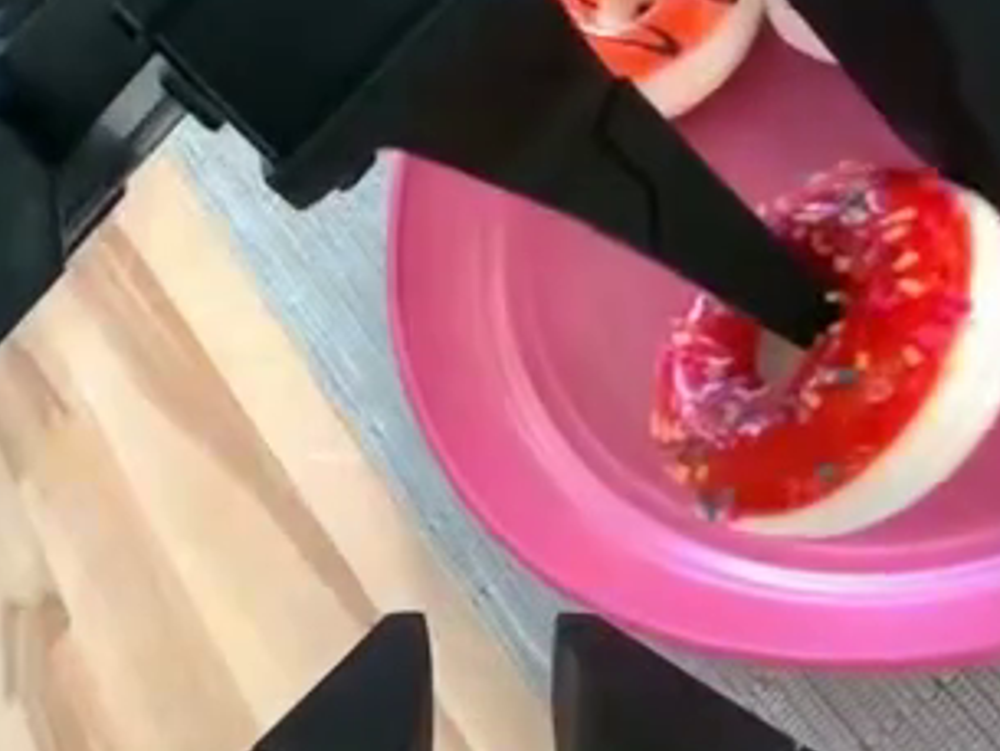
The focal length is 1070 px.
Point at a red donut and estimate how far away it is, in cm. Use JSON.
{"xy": [811, 450], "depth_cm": 12.3}
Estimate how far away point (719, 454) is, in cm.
13.3
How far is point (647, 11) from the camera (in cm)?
22.1
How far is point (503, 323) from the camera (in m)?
0.242
